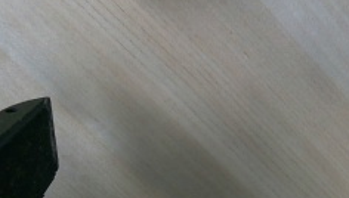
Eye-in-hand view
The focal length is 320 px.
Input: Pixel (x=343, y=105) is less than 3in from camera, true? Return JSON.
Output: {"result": false}
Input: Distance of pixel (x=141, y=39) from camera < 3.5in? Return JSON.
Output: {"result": false}
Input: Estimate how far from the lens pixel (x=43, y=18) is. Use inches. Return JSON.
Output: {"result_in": 4.6}
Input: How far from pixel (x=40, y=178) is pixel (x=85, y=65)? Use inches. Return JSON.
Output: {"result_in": 2.0}
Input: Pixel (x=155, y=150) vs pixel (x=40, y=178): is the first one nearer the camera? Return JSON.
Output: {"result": false}
